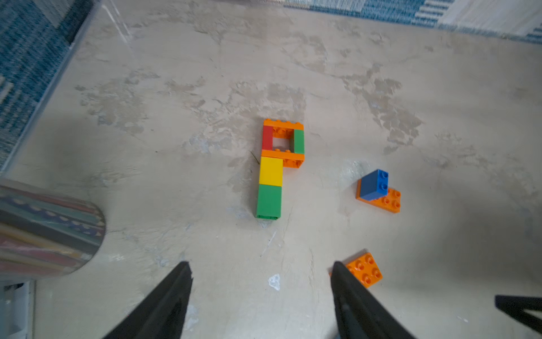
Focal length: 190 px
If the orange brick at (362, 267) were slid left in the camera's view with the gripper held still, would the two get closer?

yes

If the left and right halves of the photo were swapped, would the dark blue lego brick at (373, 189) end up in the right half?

no

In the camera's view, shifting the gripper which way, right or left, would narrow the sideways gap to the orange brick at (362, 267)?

right

